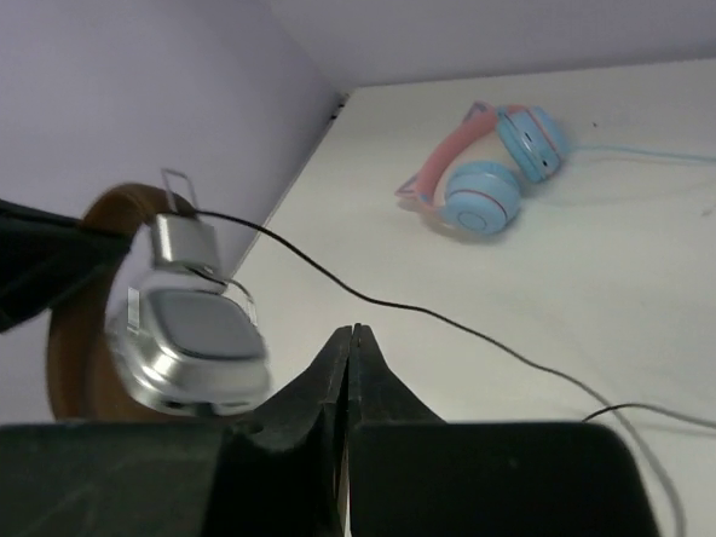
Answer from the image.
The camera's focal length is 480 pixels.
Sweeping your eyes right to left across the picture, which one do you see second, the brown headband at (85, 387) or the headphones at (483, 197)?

the brown headband

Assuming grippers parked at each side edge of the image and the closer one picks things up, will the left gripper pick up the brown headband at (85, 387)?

yes

